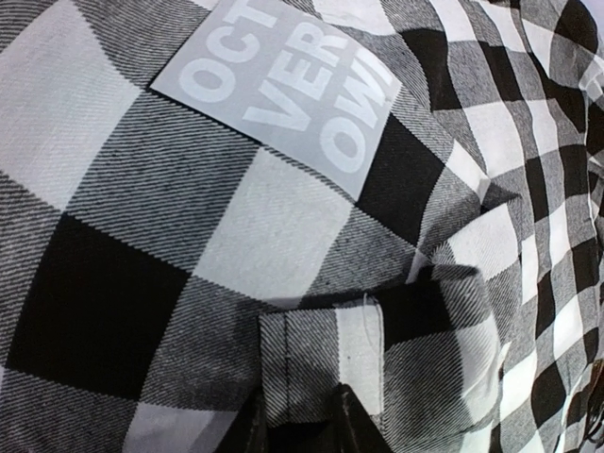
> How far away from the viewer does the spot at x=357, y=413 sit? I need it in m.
0.072 m.
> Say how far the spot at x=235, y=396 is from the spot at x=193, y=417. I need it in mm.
13 mm.
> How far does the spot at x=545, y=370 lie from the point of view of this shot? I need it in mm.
177 mm.
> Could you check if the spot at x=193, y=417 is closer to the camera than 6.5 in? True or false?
True.
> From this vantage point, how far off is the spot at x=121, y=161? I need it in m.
0.069 m.
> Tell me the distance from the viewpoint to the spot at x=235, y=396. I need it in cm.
8.2 cm.
